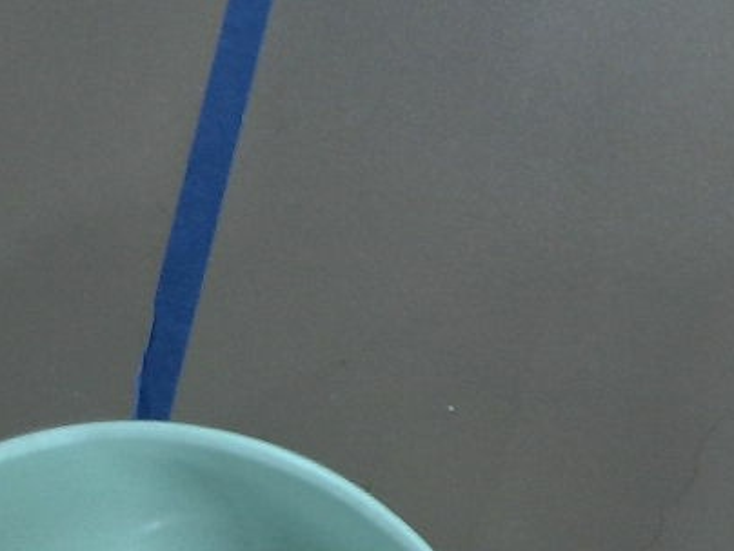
Query: From the camera, how far is point 631,302, in mm?
Result: 194 millimeters.
Query: Depth reading at point 444,197, in mm?
Result: 196 millimeters.
Query: camera to point 247,260 distance pls
Report lengths in mm.
Result: 198 millimeters.
Query: What's the z-distance of point 551,237 from the camera, in mm?
Result: 195 millimeters.
Query: depth of point 79,217
Report lengths in mm.
Result: 201 millimeters.
Query: Along the viewing direction, how far away is point 204,242, in mm?
Result: 199 millimeters.
Query: Depth estimate for point 106,335, please. Report lengths in mm.
Result: 199 millimeters.
